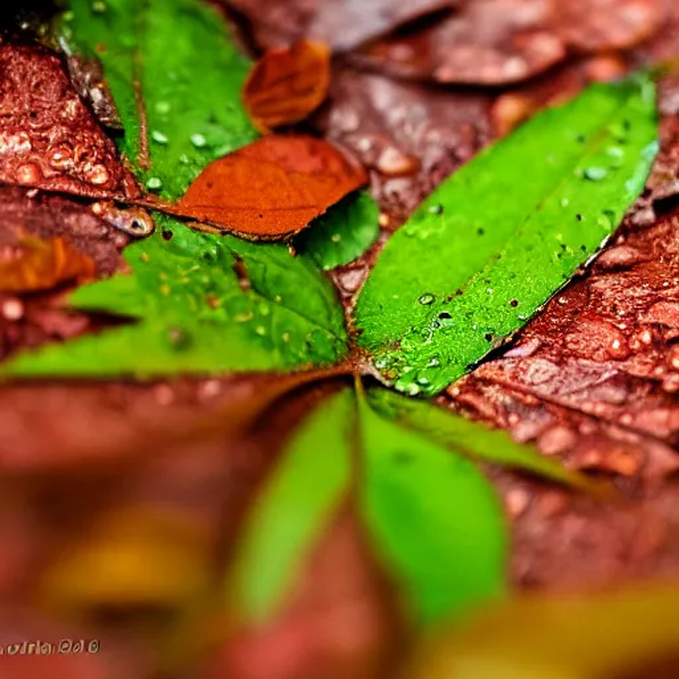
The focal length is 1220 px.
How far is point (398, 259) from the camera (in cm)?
16.2
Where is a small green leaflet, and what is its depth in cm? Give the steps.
Location: (507, 235)
Opposite edges: (374, 362), (653, 89)
Size in the image = √((653 − 374)² + (362 − 89)²) = 390 px
Physical size ≈ 5.2 cm
Distance from the camera = focal length × physical size ÷ size in the image = 1220 × 5.2 ÷ 390 = 16.3 cm
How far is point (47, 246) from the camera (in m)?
0.146
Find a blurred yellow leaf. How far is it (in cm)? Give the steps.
Location: (130, 564)
Opposite edges: (43, 585), (207, 545)
Size in the image = √((207 − 43)² + (585 − 545)²) = 169 px
Physical size ≈ 1.8 cm
Distance from the camera = focal length × physical size ÷ size in the image = 1220 × 1.8 ÷ 169 = 13.0 cm
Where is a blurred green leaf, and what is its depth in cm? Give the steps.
Location: (431, 520)
Opposite edges: (362, 401), (474, 602)
Size in the image = √((474 − 362)² + (602 − 401)²) = 230 px
Physical size ≈ 2.5 cm
Distance from the camera = focal length × physical size ÷ size in the image = 1220 × 2.5 ÷ 230 = 13.3 cm
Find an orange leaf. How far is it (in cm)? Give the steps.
Location: (269, 186)
Opposite edges: (166, 210), (360, 167)
Size in the image = √((360 − 166)² + (210 − 167)²) = 199 px
Physical size ≈ 2.6 cm
Distance from the camera = focal length × physical size ÷ size in the image = 1220 × 2.6 ÷ 199 = 15.9 cm
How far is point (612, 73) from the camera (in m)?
0.186
